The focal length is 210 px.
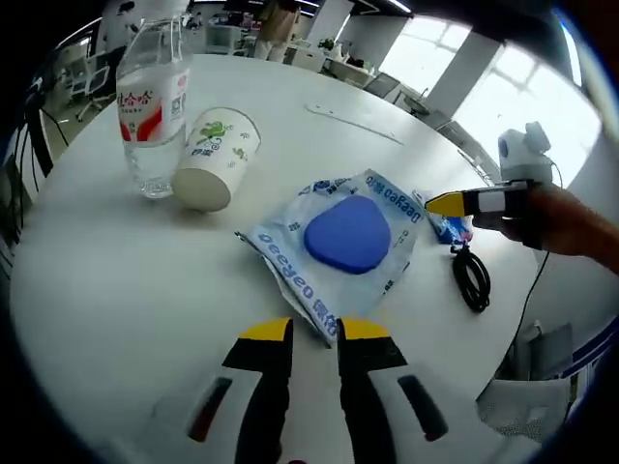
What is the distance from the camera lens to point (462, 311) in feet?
0.679

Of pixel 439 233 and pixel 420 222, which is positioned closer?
pixel 420 222

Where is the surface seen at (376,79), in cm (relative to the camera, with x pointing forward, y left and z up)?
(199.5, -77.7, 191.8)

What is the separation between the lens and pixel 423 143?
2.045 ft

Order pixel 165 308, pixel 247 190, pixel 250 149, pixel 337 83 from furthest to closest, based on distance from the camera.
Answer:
pixel 337 83 > pixel 247 190 > pixel 250 149 > pixel 165 308

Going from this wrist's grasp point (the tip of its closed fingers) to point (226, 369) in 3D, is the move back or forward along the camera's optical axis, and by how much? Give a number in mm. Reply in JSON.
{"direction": "back", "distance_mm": 76}

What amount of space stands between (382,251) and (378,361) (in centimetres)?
13.6

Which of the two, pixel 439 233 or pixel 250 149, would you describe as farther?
pixel 439 233

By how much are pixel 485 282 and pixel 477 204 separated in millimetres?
182

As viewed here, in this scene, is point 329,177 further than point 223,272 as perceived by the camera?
Yes

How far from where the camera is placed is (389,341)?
82mm

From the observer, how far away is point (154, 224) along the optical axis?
132 millimetres

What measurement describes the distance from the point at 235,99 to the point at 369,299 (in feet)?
1.298

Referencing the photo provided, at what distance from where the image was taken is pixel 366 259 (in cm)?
18.2

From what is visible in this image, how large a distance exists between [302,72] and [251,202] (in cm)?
76.4

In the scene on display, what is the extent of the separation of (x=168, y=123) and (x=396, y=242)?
0.241 metres

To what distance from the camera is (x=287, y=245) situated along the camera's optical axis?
159 mm

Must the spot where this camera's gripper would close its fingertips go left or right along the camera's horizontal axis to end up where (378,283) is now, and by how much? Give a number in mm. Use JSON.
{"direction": "right", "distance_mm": 60}

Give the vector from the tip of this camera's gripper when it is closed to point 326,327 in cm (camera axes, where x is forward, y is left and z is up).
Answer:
(0.4, -1.0, -1.6)

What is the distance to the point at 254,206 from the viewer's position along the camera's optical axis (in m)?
0.183

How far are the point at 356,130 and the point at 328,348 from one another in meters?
0.419

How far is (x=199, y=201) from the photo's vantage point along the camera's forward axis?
144 millimetres

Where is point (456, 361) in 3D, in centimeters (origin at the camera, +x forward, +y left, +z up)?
(15.8, -16.6, -15.3)

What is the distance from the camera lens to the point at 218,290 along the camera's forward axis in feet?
0.420

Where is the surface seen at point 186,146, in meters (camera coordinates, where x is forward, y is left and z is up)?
(0.129, 0.103, 0.067)

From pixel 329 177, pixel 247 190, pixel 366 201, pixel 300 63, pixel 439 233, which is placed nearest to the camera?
pixel 247 190

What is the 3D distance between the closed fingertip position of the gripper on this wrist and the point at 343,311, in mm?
39
